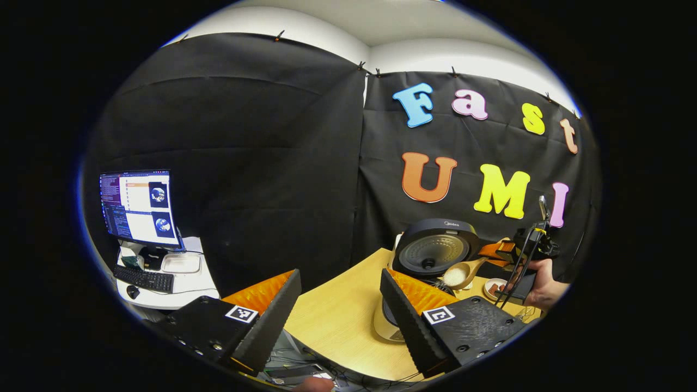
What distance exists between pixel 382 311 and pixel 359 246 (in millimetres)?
799

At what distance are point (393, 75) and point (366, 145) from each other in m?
0.630

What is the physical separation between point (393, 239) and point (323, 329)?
0.755m

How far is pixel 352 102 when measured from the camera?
917 millimetres

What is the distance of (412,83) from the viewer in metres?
0.828

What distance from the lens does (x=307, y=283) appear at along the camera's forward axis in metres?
0.962

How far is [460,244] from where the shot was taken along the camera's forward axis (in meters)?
0.352

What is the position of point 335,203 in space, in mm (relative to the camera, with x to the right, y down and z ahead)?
(-67, 31, 988)

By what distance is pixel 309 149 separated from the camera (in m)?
0.809

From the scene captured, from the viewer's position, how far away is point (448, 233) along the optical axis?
331mm

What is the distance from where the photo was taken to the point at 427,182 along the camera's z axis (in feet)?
2.897

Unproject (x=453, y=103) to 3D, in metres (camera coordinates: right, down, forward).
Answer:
(0.609, -0.621, 0.721)

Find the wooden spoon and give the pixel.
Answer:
(462, 274)

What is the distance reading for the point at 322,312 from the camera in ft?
1.328

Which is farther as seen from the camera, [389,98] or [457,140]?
[389,98]

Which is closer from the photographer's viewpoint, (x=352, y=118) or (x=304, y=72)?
(x=304, y=72)

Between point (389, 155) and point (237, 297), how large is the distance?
40.27 inches

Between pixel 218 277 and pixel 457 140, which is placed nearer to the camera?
pixel 218 277

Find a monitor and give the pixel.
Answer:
[139,207]
